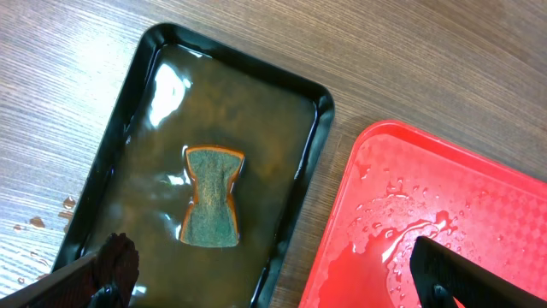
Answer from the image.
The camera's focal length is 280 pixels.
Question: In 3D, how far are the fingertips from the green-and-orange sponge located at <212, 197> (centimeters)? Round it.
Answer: About 17 cm.

